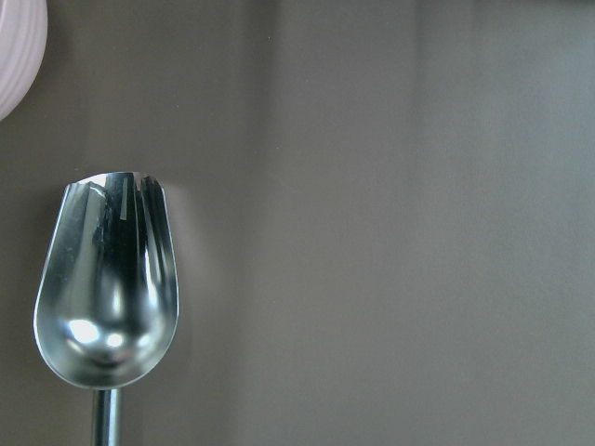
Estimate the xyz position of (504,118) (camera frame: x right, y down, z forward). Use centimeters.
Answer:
(14.6, -7.4, 30.6)

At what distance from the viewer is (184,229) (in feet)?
1.040

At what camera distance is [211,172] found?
314 millimetres

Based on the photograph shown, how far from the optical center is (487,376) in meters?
0.314

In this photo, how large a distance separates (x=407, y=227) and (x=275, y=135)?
117 mm

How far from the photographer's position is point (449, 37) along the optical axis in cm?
30.4

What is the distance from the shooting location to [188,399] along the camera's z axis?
32.2 centimetres

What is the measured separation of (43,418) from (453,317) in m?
0.318

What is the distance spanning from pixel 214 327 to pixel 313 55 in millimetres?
212

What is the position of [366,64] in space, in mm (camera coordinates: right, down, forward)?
(49, -112, 307)

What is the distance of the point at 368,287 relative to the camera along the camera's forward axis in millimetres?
314

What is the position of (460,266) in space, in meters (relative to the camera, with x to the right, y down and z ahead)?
(0.117, 0.032, 0.311)

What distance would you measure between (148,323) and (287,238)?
0.370ft

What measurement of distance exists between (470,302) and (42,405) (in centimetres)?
33.1

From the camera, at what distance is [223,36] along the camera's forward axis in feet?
1.015

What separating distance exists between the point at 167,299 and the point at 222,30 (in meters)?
0.194

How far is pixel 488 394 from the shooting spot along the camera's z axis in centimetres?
31.5

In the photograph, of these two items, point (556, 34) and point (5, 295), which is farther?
point (5, 295)

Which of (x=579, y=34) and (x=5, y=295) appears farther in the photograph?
(x=5, y=295)

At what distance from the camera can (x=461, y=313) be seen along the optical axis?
31.3 cm
